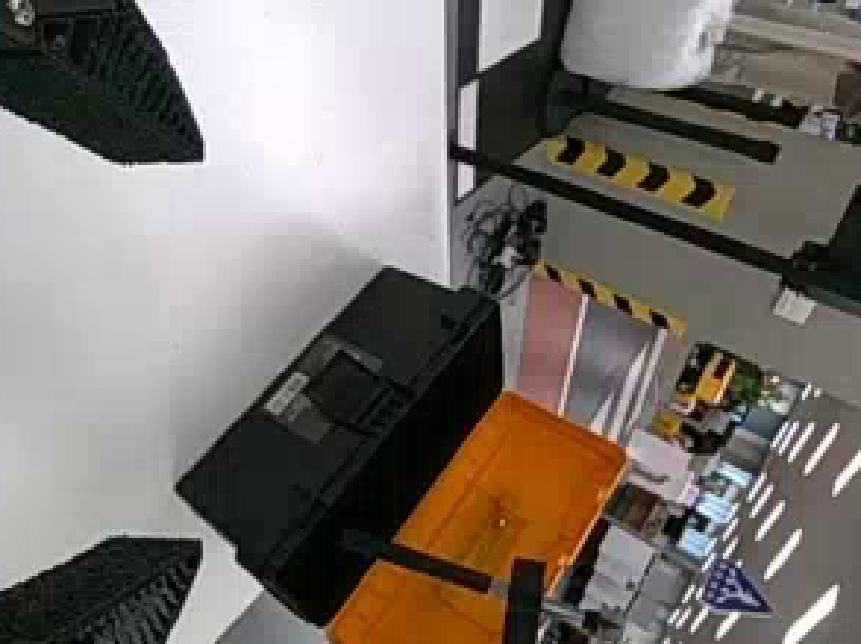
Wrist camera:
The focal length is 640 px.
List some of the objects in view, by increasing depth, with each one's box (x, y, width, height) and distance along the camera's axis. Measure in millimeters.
white plastic bag: [561, 0, 174, 91], 2201 mm
black cable bundle: [464, 185, 83, 115], 2758 mm
blue triangular sign: [702, 559, 71, 56], 4955 mm
yellow machine: [696, 353, 42, 53], 10677 mm

